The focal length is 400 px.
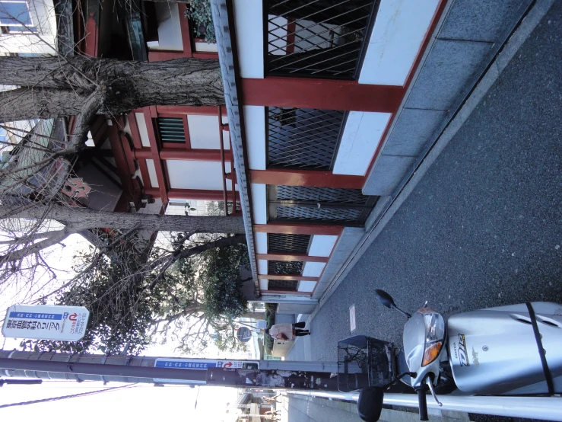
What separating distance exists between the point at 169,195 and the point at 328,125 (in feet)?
22.8

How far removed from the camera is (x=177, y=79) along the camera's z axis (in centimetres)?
529

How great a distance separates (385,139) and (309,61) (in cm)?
134

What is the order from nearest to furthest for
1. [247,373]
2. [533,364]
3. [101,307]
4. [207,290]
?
[533,364]
[247,373]
[101,307]
[207,290]

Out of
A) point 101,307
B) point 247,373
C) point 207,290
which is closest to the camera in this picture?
point 247,373

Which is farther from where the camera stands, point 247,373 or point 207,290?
point 207,290

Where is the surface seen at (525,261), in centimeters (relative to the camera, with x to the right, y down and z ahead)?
(182, 38, 300)

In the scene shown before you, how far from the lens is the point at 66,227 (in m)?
7.84

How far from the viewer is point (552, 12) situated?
9.36 feet

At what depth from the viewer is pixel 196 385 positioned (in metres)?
4.77

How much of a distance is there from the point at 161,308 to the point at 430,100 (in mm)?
9348

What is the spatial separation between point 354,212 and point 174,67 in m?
3.42

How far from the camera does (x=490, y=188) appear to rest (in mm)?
3422

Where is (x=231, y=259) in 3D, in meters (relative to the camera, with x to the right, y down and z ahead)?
(-1.40, 1.37, 11.42)

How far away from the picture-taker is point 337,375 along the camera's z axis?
482 centimetres

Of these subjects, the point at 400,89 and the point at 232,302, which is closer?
the point at 400,89

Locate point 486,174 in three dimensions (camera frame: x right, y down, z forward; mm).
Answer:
(1775, -312, 3480)

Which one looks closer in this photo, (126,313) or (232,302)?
(126,313)

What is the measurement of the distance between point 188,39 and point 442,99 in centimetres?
565

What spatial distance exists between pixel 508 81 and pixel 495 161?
25.3 inches

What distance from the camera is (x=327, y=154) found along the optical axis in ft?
16.4

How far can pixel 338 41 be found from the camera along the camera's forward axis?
3.68m

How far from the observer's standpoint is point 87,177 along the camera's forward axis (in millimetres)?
9578
